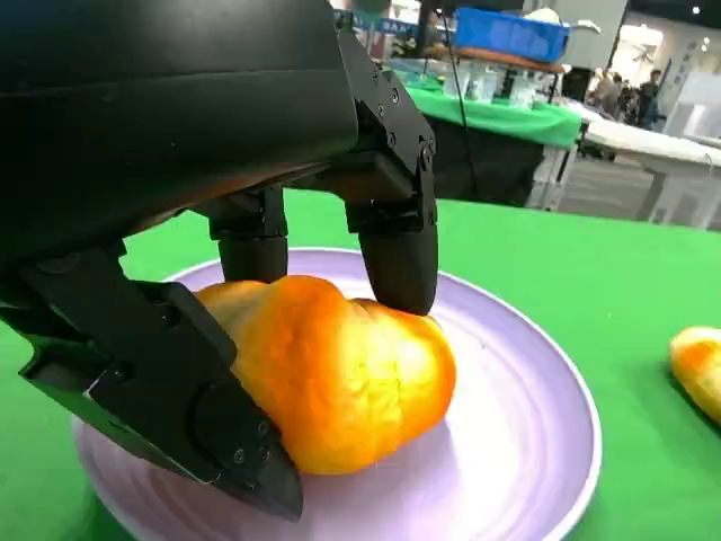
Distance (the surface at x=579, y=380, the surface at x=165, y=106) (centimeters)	18.3
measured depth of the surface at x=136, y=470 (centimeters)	13.4
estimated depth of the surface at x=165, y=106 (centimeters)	6.2
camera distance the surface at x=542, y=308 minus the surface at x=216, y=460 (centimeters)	20.6
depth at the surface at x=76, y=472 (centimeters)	14.4
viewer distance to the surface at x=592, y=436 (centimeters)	15.8
